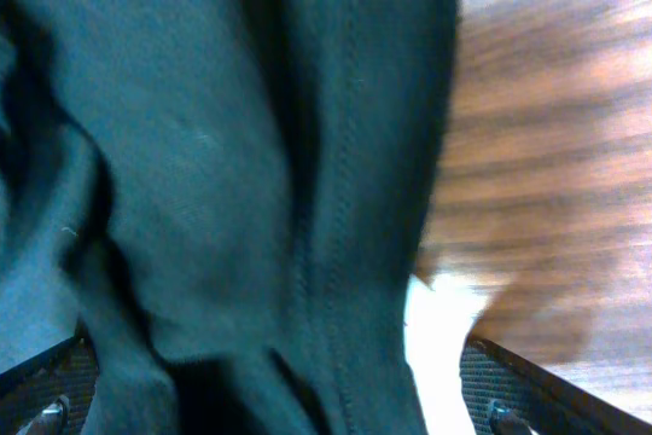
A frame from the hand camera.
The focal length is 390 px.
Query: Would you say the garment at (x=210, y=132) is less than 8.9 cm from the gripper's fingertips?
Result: yes
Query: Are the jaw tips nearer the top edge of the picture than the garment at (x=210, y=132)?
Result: no
